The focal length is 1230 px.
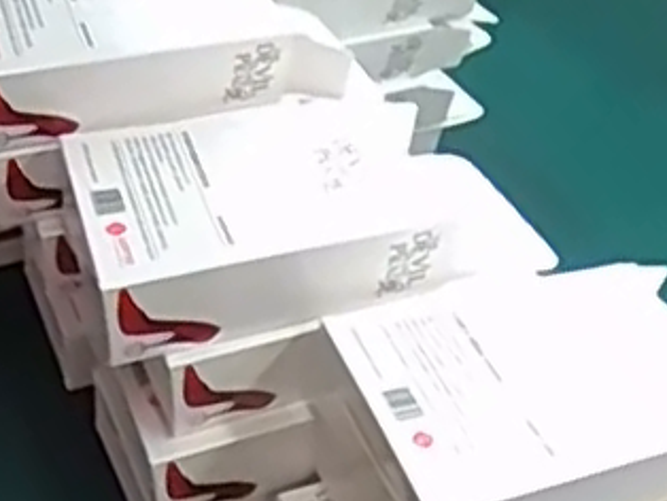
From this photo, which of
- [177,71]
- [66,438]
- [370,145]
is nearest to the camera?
[177,71]

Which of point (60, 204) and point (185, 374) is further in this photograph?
point (60, 204)

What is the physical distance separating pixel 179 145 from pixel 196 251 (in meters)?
0.073

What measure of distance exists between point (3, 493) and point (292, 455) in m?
0.443

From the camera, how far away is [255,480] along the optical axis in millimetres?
504

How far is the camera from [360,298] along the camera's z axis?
0.477 meters

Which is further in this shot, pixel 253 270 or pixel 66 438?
pixel 66 438

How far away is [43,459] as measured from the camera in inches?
34.30

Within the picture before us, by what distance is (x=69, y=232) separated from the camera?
52.5cm

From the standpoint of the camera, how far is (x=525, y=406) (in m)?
0.446

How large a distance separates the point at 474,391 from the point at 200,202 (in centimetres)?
12.4

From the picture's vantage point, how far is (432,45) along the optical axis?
699 mm

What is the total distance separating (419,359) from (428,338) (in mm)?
10

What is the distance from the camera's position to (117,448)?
0.569m

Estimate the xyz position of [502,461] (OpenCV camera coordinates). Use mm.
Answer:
(56, 71, 427)

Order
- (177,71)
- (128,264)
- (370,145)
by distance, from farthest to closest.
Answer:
1. (370,145)
2. (177,71)
3. (128,264)

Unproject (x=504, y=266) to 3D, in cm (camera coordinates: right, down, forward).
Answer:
(6.8, 0.6, 50.5)

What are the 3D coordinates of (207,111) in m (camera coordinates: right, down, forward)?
(-0.054, -0.060, 0.523)

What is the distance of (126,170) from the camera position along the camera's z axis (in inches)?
19.06

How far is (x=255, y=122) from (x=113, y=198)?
9.3 cm

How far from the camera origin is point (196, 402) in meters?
0.476

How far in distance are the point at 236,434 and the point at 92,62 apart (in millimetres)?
158

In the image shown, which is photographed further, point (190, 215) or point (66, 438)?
point (66, 438)
